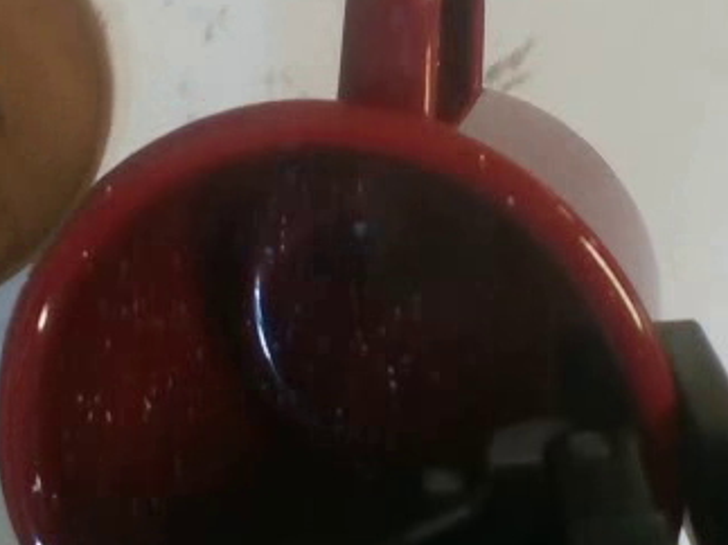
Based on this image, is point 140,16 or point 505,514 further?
point 140,16

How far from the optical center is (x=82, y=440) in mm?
191

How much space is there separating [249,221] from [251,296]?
0.013m

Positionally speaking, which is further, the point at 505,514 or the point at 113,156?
the point at 113,156

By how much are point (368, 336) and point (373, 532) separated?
0.104 m

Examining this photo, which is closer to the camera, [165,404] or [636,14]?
[165,404]

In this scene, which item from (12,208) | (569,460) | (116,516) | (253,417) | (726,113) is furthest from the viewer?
(726,113)

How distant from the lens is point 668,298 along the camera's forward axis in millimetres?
463

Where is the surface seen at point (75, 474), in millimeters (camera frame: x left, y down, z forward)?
(39, 27, 188)

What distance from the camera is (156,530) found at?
200mm

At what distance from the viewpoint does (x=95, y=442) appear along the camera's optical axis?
0.194m

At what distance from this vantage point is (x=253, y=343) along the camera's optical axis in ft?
0.762

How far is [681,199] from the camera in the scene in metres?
0.472

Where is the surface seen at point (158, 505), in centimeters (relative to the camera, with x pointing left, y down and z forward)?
(3.0, 3.4, 20.3)

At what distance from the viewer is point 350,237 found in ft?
0.758

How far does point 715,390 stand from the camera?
158 mm

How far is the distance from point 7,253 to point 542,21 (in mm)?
199

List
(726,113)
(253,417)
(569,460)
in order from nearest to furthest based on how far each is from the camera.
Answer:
(569,460) < (253,417) < (726,113)

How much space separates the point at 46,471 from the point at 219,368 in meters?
0.049

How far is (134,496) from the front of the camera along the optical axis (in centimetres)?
19.9

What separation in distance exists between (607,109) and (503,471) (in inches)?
13.76

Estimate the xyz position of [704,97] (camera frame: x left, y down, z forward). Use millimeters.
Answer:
(-121, -62, 481)
